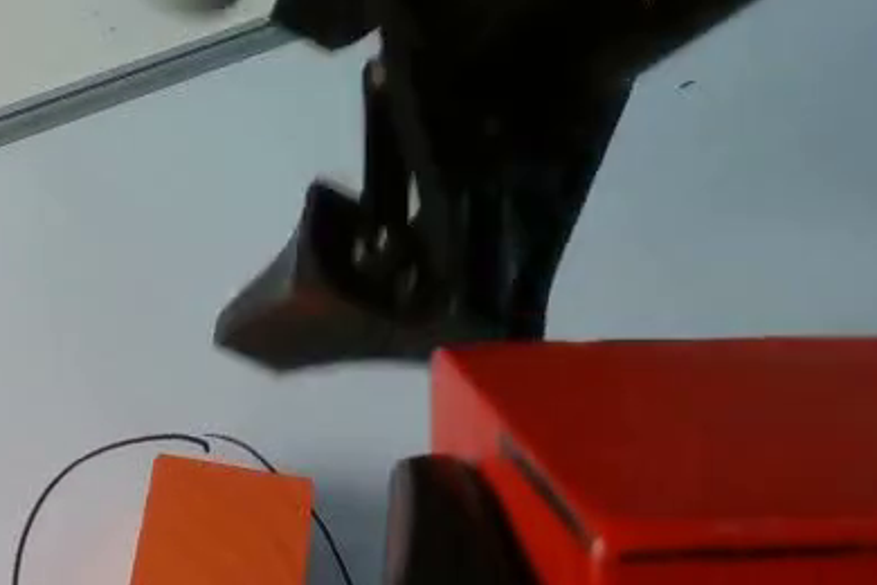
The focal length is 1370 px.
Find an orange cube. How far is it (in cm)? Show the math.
Position in the image: (219, 572)
Edges: (136, 556), (304, 584)
Span in the image = sqrt((304 - 136)^2 + (584 - 556)^2) = 170 px
True span ≈ 4.8 cm
Depth = focal length * true span / span in the image = 1370 * 4.8 / 170 = 38.7 cm
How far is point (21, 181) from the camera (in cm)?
52.7
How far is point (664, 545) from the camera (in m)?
0.09
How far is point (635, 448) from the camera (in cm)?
10.4
